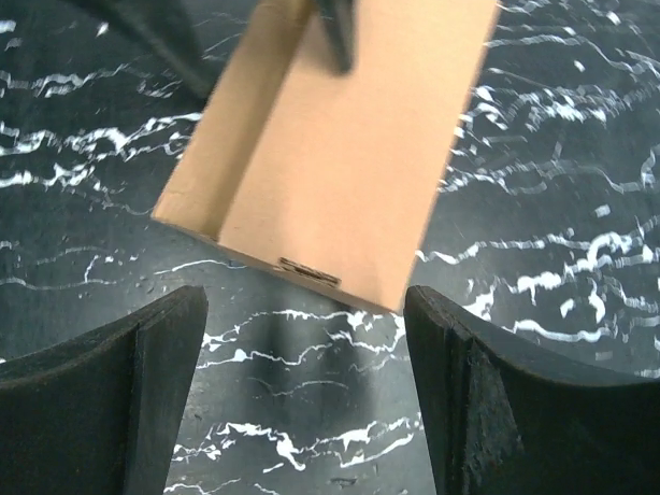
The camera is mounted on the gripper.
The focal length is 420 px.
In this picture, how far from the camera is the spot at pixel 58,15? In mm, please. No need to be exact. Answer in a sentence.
I'd estimate 261mm.
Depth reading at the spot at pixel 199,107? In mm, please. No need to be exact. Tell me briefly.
260mm.
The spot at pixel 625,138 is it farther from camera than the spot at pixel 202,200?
Yes
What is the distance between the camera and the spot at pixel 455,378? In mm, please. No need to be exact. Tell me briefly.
Roughly 95mm from the viewpoint.
